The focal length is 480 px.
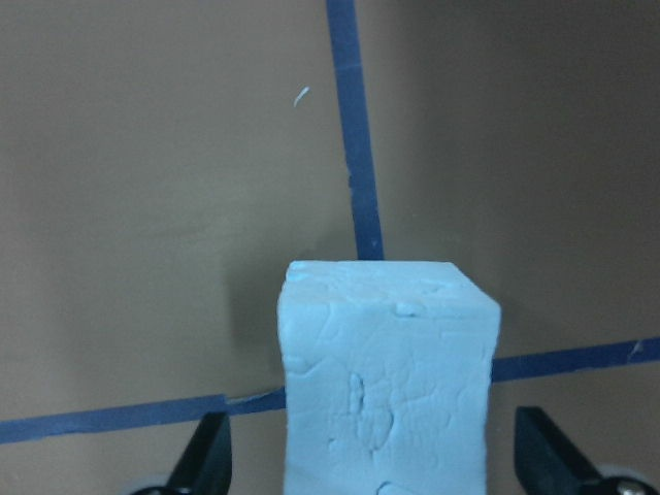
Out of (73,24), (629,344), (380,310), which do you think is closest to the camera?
(380,310)

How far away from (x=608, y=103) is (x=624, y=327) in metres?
0.086

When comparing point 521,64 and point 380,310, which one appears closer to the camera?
point 380,310

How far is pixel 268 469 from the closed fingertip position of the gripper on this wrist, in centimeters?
6.4

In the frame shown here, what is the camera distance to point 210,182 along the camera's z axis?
176 millimetres

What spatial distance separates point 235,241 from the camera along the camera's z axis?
0.180 m

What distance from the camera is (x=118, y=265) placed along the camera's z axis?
0.181 meters

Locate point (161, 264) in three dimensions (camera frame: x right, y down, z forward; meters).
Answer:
(-0.065, 0.006, 0.181)

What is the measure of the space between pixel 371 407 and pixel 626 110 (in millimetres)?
141

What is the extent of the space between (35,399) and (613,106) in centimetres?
24.8

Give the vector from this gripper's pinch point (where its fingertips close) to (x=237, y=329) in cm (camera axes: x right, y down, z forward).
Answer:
(-4.9, -2.6, 2.6)

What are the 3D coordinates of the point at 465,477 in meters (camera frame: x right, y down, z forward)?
(0.037, 0.063, 0.132)

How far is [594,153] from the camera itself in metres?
0.176

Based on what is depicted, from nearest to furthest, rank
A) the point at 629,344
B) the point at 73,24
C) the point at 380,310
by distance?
the point at 380,310
the point at 73,24
the point at 629,344

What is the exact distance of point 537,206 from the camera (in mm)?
179

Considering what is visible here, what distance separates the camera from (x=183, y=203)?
17.7cm

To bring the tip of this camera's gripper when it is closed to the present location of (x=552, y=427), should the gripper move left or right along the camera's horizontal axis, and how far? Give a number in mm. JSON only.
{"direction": "right", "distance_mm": 47}

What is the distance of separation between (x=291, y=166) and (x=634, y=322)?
14.7 cm

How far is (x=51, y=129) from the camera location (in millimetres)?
172

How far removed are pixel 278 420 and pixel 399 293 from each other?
0.091m

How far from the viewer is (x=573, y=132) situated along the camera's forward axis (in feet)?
0.572

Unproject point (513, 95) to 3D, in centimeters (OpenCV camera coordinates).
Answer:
(6.5, -5.5, 17.2)

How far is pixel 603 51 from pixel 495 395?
135 millimetres

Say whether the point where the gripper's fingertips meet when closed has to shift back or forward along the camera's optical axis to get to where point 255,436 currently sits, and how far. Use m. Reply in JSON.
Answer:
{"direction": "forward", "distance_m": 0.035}

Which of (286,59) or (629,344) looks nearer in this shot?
(286,59)

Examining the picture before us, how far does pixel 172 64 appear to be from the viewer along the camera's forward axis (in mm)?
168

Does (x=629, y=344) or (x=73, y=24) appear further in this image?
(x=629, y=344)
